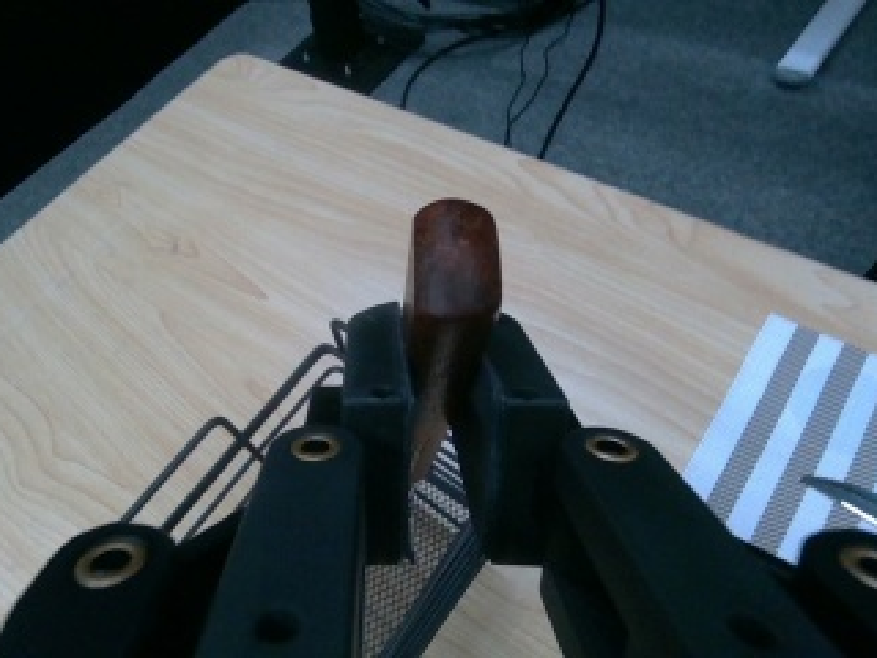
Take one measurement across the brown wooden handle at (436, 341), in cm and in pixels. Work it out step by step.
True size ≈ 1.1 cm
Opposite edges: (406, 341), (486, 341)
Apparent size = 486 - 406 = 80 px
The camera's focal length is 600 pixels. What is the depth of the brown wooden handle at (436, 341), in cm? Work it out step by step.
Distance = focal length · true size / apparent size = 600 · 1.1 / 80 = 8.2 cm
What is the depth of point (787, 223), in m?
1.07
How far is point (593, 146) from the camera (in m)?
1.26
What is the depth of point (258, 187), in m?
0.46
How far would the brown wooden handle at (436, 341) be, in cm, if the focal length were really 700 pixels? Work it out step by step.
Distance = focal length · true size / apparent size = 700 · 1.1 / 80 = 9.6 cm
